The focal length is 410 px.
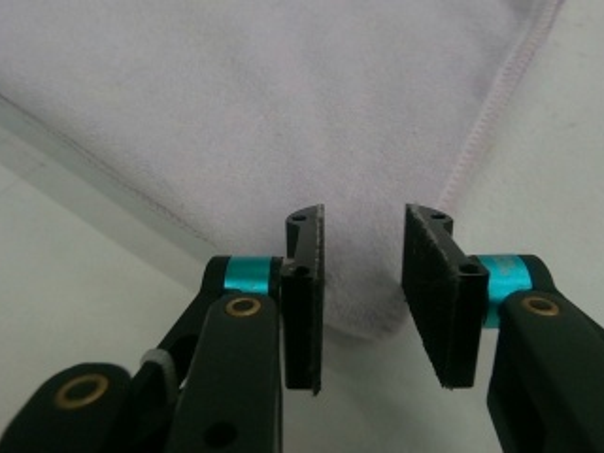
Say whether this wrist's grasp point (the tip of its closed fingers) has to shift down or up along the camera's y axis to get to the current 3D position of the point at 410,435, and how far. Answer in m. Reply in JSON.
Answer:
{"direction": "down", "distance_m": 0.045}

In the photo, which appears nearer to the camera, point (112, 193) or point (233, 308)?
point (233, 308)

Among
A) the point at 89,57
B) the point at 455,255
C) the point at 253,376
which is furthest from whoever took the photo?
the point at 89,57

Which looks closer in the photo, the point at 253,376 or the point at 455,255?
the point at 253,376

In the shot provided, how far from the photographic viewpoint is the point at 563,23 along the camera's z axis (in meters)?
0.188

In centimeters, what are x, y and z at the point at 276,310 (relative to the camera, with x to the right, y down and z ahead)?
(-0.4, 1.4, 7.0)

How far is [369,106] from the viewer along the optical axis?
0.160 meters

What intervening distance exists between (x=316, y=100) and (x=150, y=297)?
0.095 meters

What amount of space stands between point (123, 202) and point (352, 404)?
0.095 metres

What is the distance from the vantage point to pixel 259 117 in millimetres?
157

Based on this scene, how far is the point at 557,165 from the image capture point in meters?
0.143

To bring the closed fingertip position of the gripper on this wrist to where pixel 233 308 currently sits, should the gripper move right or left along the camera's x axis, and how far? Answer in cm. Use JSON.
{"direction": "left", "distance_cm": 2.6}

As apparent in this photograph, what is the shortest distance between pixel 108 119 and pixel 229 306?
0.120 metres

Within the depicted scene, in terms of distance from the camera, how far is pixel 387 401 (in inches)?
4.06

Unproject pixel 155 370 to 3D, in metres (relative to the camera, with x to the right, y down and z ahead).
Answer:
(-0.023, 0.022, 0.064)

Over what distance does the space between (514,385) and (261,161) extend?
10.7 centimetres

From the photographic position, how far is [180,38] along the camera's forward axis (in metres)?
0.185

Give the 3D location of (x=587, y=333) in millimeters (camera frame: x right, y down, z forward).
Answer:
(42, 16, 58)

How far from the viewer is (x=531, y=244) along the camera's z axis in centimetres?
12.6

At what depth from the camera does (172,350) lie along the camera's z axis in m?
0.071

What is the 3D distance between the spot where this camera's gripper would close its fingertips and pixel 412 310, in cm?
2.3

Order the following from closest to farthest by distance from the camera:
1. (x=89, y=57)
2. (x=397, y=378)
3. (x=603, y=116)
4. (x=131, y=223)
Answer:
(x=397, y=378) < (x=131, y=223) < (x=603, y=116) < (x=89, y=57)

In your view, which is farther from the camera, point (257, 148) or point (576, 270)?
point (257, 148)

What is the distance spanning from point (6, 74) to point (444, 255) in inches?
7.48

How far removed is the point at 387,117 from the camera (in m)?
0.156

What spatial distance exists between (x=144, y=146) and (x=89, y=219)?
0.033 m

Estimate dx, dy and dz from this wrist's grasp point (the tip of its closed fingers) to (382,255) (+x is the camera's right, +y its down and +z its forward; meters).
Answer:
(0.010, 0.003, 0.013)
